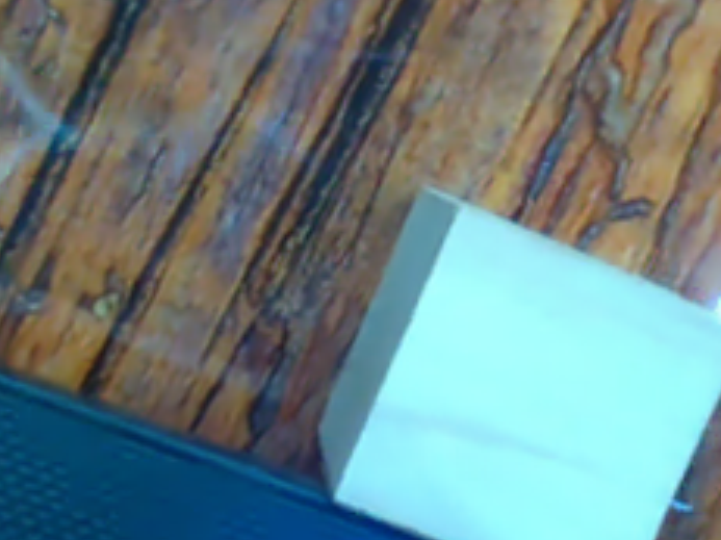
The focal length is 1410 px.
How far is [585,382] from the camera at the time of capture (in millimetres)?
260

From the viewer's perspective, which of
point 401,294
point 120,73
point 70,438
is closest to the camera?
point 70,438

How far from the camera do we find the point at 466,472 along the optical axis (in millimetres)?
260

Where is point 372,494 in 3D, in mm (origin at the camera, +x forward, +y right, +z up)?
(260, 2, -42)

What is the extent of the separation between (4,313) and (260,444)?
0.204ft

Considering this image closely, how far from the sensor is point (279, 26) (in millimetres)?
304

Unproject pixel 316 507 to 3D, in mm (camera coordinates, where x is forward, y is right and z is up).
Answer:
(261, -8, -44)

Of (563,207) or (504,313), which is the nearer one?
(504,313)

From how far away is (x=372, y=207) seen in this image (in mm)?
311

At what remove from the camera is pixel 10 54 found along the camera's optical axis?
0.984ft

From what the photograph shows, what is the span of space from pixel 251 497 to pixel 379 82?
0.10m

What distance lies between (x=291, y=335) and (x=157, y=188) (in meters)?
0.04

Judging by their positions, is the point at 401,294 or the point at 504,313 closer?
the point at 504,313

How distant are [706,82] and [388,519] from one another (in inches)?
4.93

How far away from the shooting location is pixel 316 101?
307mm

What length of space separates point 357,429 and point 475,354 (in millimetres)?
27

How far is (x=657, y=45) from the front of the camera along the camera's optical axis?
12.23 inches

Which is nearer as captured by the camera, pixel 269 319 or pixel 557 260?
pixel 557 260

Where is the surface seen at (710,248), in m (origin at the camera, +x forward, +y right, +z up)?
(0.318, 0.080, 0.005)

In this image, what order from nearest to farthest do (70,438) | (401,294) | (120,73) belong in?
(70,438), (401,294), (120,73)

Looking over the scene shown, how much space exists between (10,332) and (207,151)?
0.06 meters

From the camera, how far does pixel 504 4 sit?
1.007 feet

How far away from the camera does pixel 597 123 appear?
1.024ft
